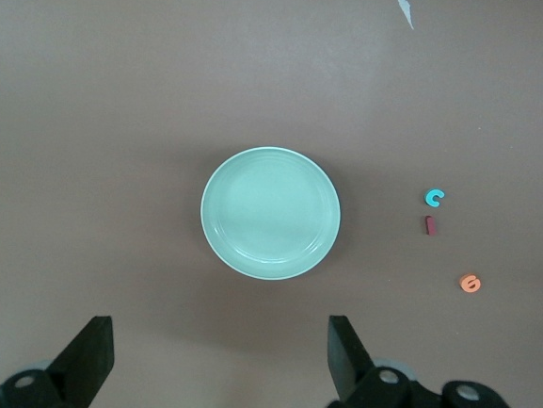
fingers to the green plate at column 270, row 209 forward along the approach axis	14.7 inches
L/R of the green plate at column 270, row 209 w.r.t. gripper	right
